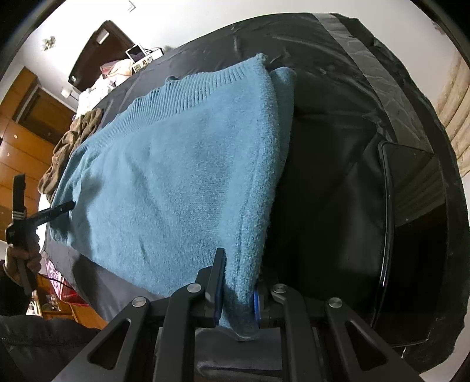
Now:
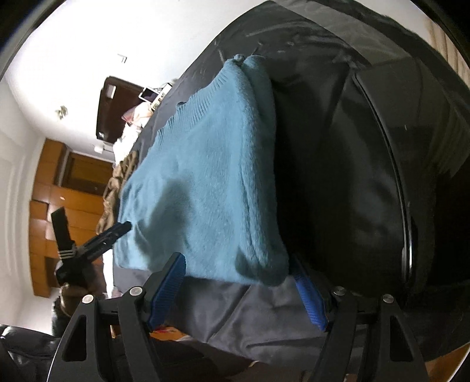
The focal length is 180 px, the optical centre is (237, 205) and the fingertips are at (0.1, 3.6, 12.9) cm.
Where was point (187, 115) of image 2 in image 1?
[176, 95]
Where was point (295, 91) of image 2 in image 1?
[314, 128]
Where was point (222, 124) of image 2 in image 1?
[225, 130]
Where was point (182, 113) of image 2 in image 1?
[170, 90]
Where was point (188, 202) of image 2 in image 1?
[156, 206]
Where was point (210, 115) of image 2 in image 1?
[208, 109]
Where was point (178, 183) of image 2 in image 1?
[145, 175]
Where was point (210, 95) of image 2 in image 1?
[215, 85]
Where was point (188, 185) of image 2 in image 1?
[160, 185]
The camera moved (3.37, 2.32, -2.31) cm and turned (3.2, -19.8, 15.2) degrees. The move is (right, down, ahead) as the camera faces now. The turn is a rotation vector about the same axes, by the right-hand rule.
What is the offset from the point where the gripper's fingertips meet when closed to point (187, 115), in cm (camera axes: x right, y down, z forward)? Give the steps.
Same point in image 1: (176, 95)
Lens distortion: too large to triangulate
Depth ≈ 25.0 cm
Right of the camera ≈ -7.9 cm
Down from the camera ≈ -14.3 cm
From the fingertips = (right, down, depth) - fingertips = (-7.9, -14.3, 25.0) - (0.1, 3.6, 12.9) = (-8.0, -17.9, 12.1) cm
If I closed now, would that point be between the fingertips? no
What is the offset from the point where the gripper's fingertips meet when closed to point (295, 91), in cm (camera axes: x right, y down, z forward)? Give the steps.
Same point in image 1: (314, 128)
Lens distortion: large, but it has little effect on this depth
Corrected for the turn = (314, 128) rotated by (-3.2, 19.8, -15.2) degrees = (370, 94)
Shift in x = 370 - 295 = 75 px
Pixels from centre = 370 - 237 = 133 px
Depth = (focal length × move right - pixels from centre × move ahead) / shift = (180 × 3.37 - 133 × (-2.31)) / 75 = (606.6 - (-307.23)) / 75 = 913.83 / 75 = 12.2 cm
Right of the camera ≈ 4.9 cm
Down from the camera ≈ -9.5 cm
From the fingertips = (right, down, depth) - fingertips = (4.9, -9.5, 12.2) - (0.1, 3.6, 12.9) = (4.8, -13.1, -0.7) cm
If I closed now, would that point be between the fingertips? no
